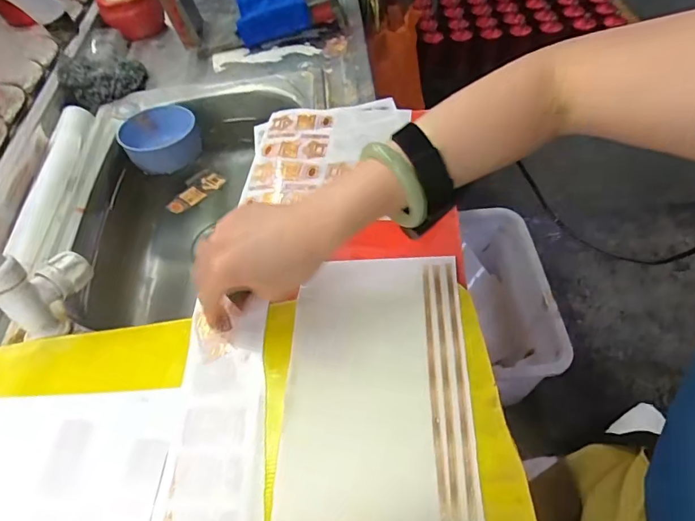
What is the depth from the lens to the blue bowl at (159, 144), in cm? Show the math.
Edge pixels: (116, 139), (201, 139)
Real size across the view ≈ 12.8 cm
Size in the image = 201 − 116 = 85 px
Focal length ≈ 450 px
Depth = focal length × real size ÷ size in the image = 450 × 12.8 ÷ 85 = 67.8 cm
